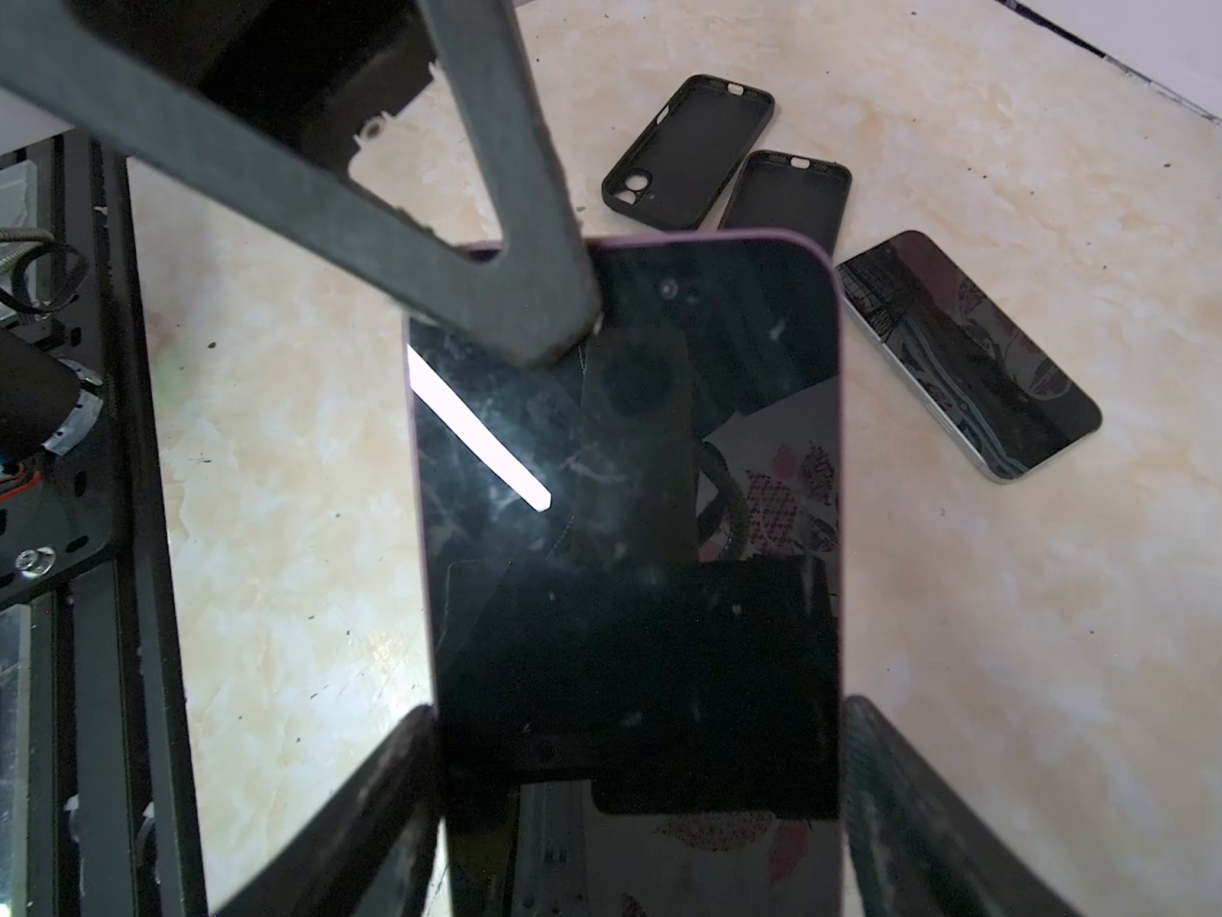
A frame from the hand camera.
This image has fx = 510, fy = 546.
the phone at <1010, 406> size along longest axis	14.5 centimeters
